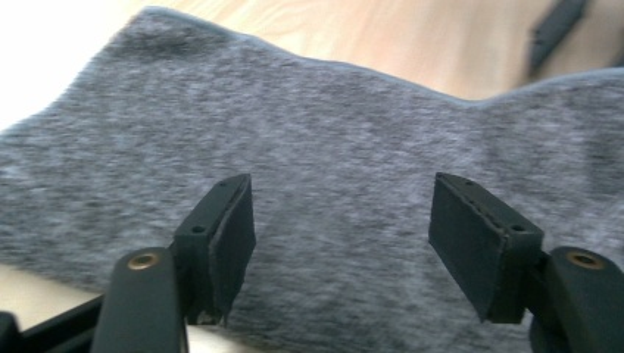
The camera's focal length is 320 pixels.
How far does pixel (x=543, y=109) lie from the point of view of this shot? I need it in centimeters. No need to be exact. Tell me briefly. The range from the camera to pixel (x=543, y=109) is 15 centimetres.
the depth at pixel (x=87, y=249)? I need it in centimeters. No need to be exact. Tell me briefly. Pixel (x=87, y=249) sits 13 centimetres from the camera.
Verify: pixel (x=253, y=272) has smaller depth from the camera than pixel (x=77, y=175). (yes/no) Yes
